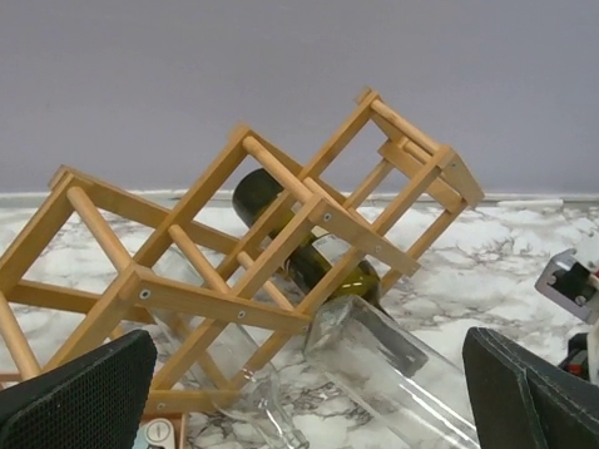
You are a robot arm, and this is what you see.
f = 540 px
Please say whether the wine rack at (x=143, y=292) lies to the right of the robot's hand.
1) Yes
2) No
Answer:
2
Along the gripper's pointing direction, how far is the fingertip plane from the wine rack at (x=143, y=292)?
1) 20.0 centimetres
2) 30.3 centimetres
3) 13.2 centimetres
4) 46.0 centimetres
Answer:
3
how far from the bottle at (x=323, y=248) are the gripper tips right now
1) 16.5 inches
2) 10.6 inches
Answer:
1
